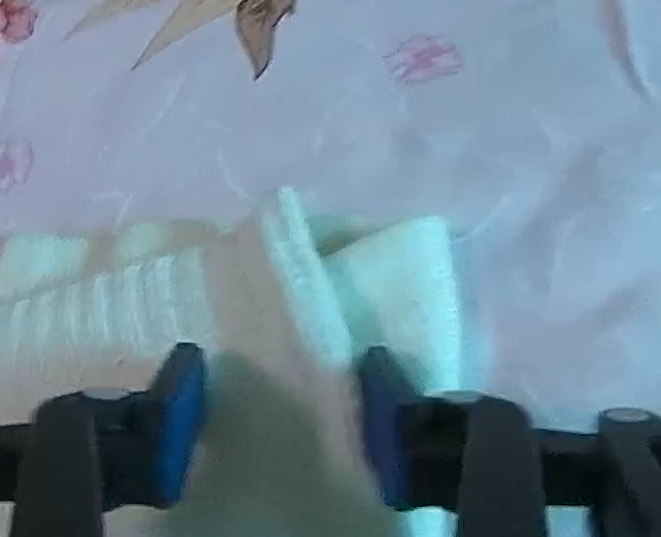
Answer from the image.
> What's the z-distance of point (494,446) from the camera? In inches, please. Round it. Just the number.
3
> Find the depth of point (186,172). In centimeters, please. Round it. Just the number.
24
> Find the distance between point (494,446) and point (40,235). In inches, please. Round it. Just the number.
7
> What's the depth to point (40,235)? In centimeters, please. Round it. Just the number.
23
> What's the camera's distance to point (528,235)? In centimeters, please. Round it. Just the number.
20
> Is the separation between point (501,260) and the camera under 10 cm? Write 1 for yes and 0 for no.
0
